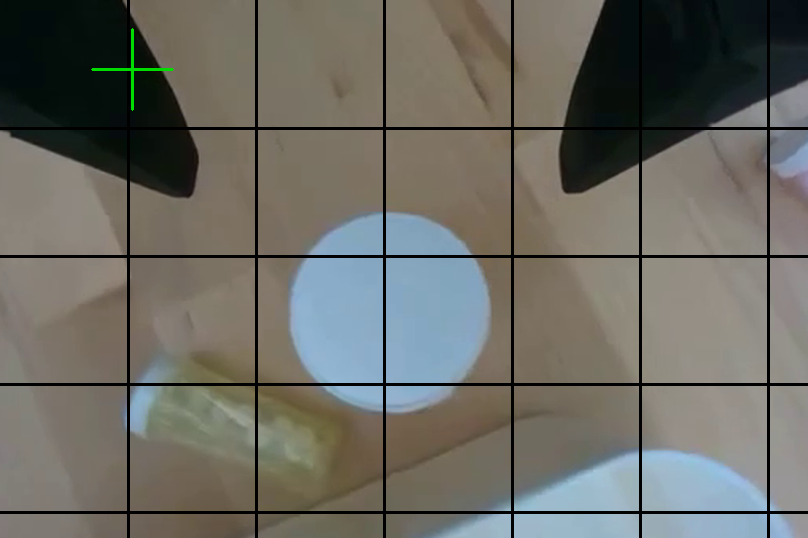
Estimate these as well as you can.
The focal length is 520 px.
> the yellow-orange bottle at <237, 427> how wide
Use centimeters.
approximately 2.4 cm
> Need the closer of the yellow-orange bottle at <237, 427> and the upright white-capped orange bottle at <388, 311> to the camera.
the upright white-capped orange bottle
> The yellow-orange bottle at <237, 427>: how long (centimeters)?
approximately 6.5 cm
